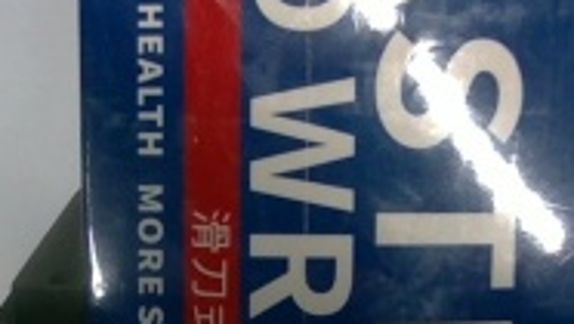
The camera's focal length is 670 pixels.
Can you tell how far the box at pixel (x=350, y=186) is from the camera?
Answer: 6.5 centimetres.
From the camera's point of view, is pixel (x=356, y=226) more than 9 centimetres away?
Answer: No.
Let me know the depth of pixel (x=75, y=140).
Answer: 18.7 centimetres.
